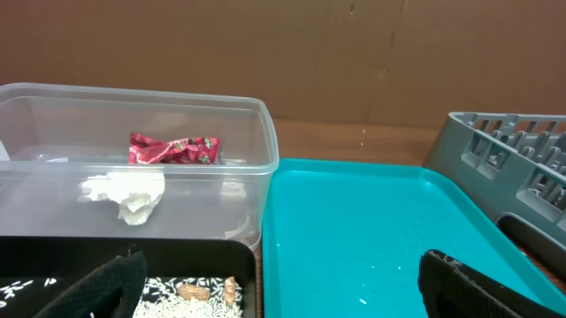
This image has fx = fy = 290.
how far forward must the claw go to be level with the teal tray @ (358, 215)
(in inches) Roughly 9.2 inches.
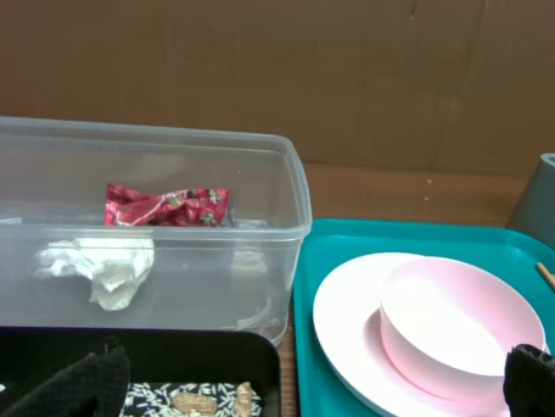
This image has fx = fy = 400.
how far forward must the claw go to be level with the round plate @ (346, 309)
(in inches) Roughly 7.5 inches.
